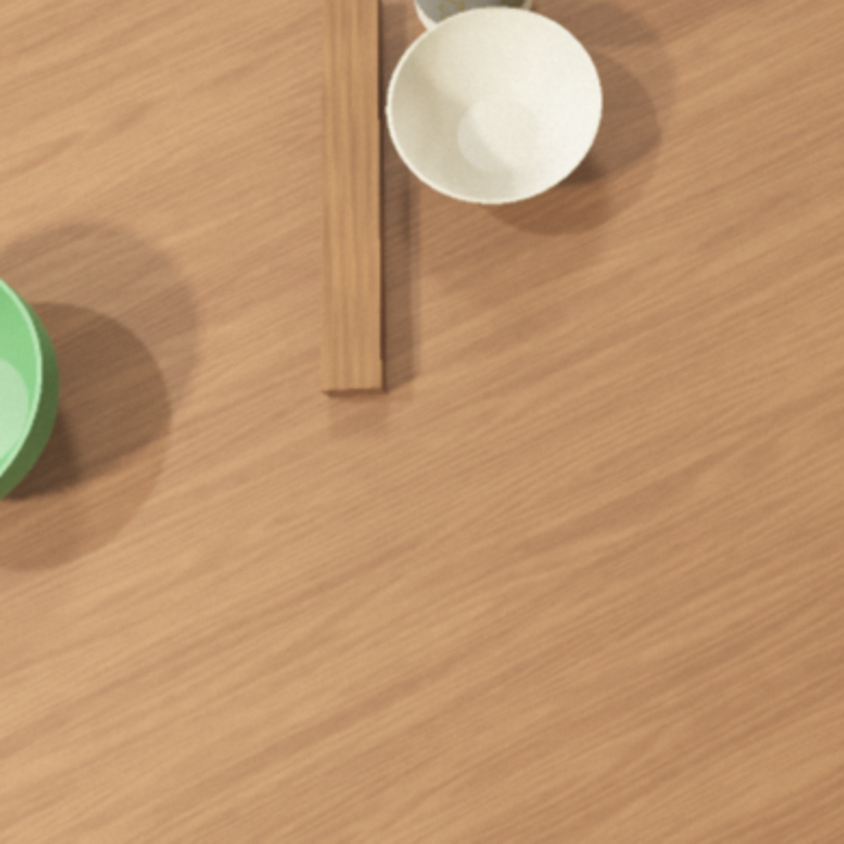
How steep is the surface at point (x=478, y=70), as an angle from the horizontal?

46°.

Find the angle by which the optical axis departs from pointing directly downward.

13°.

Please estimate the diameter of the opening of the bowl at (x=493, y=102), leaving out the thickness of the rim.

9.9 cm.

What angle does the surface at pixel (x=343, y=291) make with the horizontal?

0°.

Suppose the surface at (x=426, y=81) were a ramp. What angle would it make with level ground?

51°.

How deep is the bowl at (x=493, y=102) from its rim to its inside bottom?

3.5 cm.

